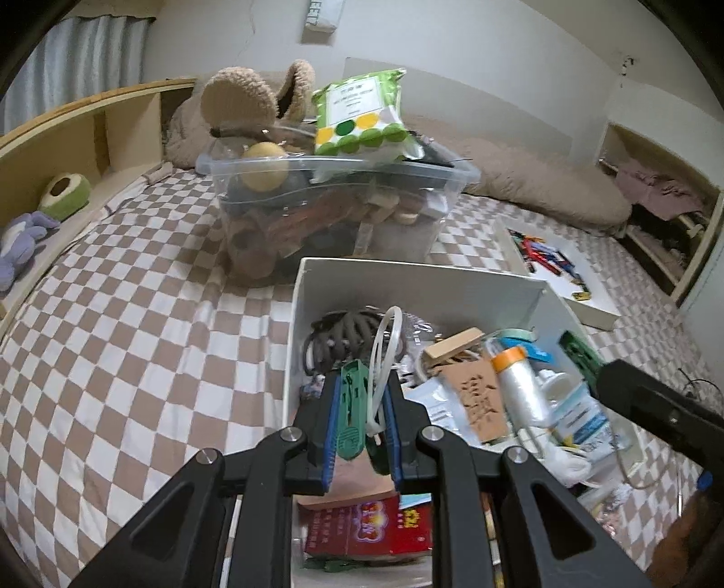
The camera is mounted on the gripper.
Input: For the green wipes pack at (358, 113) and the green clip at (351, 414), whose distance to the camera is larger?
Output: The green wipes pack is more distant.
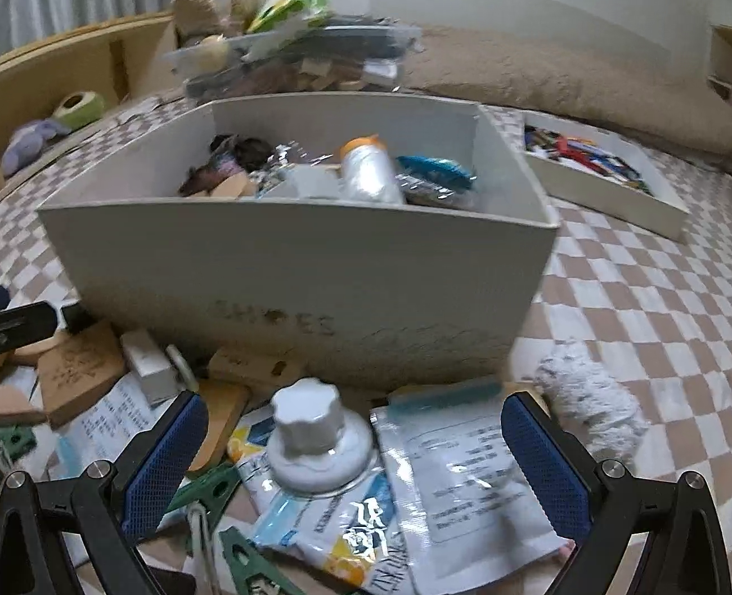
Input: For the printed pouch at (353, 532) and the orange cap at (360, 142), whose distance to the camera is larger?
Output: The orange cap is more distant.
